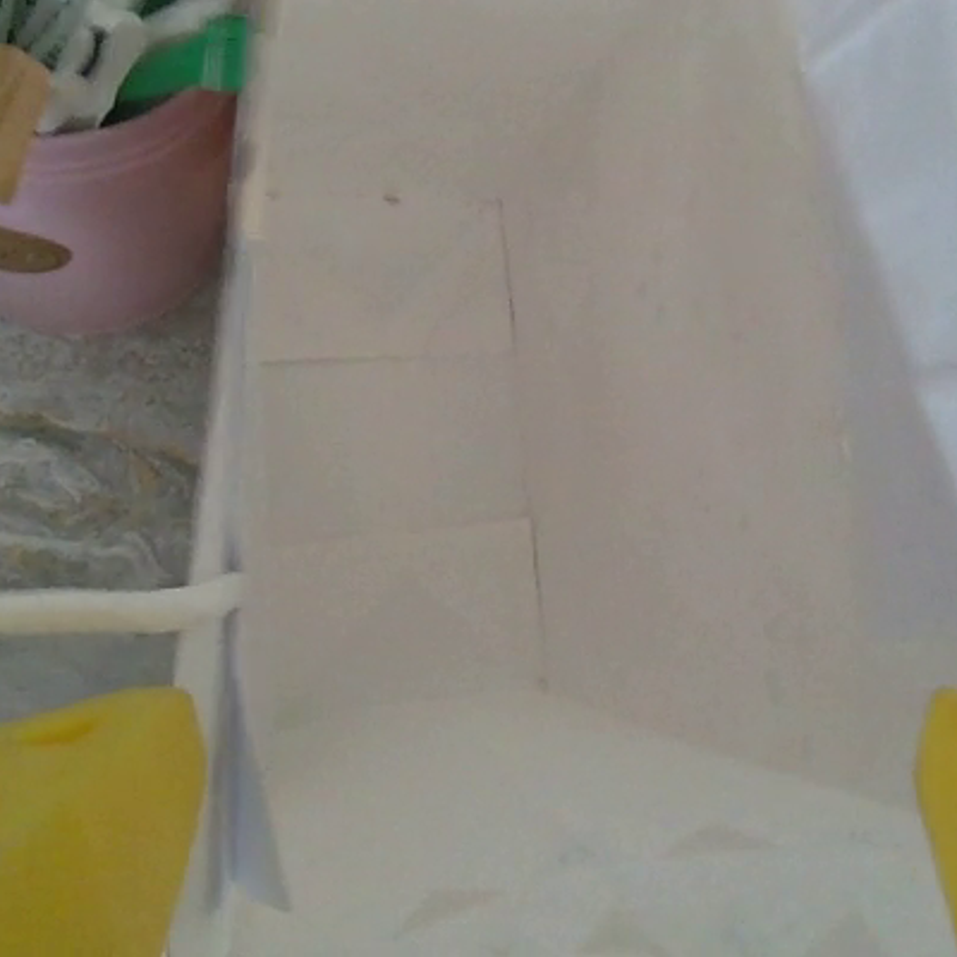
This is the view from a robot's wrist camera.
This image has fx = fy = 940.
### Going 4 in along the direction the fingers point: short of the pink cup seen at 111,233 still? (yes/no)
yes

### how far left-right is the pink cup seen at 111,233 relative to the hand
left by 0.128 m

